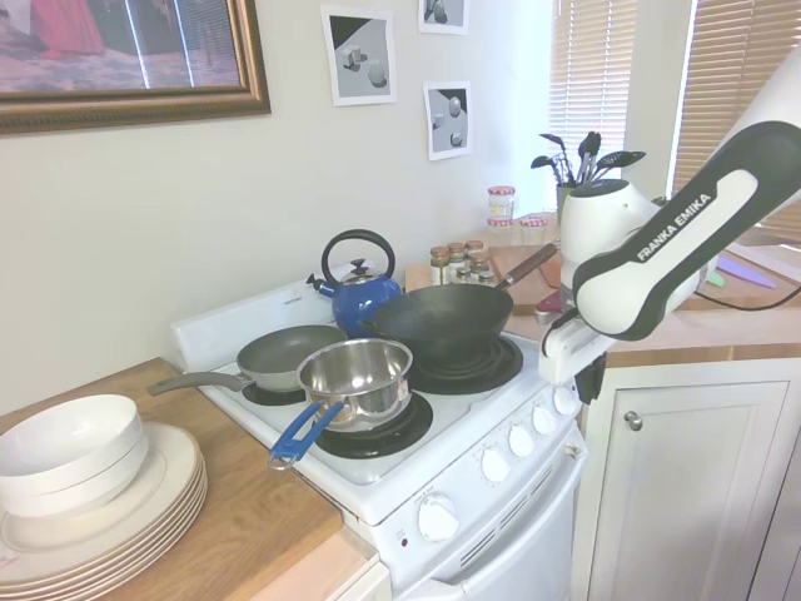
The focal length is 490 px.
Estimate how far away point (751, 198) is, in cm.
38.9
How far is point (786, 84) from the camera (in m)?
0.374
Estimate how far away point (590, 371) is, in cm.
72.0
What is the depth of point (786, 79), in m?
0.376
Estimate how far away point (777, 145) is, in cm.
36.9
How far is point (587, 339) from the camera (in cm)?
67.5
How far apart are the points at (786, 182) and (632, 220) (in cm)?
19.4
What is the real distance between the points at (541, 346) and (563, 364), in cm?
3.8
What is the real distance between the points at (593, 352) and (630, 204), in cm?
22.4
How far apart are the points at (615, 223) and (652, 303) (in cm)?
13.5
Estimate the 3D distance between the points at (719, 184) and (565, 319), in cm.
27.5
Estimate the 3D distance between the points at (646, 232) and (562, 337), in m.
0.215
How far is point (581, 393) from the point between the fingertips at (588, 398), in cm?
1.8
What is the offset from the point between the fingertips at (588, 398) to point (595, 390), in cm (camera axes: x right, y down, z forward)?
0.1, -1.8, -2.3
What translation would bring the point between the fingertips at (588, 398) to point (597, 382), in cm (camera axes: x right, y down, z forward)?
0.3, -3.0, -2.6
